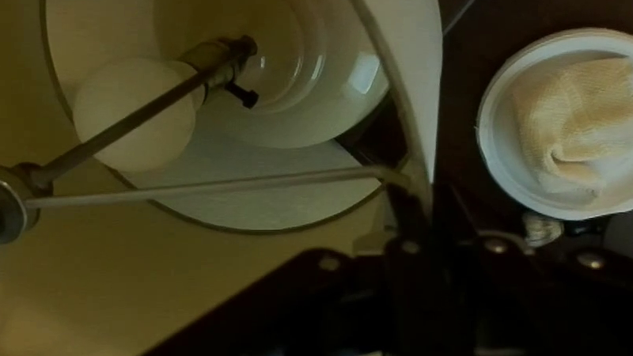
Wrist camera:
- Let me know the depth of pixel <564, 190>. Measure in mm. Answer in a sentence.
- From the viewpoint of this photo, pixel <564, 190> is 771 millimeters away.
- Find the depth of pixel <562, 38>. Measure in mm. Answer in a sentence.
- Pixel <562, 38> appears at a camera distance of 707 millimeters.
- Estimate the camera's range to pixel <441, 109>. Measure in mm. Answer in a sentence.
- The range from the camera to pixel <441, 109> is 811 millimeters.
